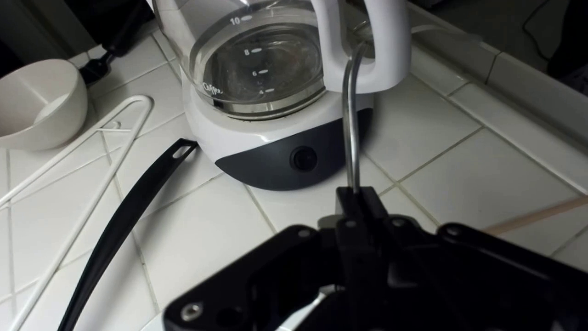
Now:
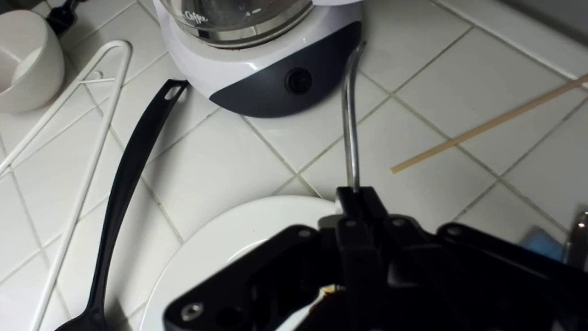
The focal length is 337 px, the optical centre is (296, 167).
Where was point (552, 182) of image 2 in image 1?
hidden
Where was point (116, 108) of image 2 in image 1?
[125, 158]
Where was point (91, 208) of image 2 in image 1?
[74, 258]
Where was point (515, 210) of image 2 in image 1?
out of view
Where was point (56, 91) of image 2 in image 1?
[73, 134]
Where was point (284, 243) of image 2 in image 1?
on the gripper
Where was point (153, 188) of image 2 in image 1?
[141, 246]
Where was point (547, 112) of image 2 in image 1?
[558, 225]
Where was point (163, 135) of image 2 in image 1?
[164, 192]
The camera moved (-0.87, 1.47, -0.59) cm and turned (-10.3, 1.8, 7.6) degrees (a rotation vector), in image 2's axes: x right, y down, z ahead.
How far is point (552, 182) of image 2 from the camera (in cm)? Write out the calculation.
Match in image 1: hidden, so can't triangulate
Depth by eye ~ 24.4 cm
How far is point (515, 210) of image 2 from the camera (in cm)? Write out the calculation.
Match in image 1: out of view, so can't triangulate
Depth by eye ~ 24.2 cm
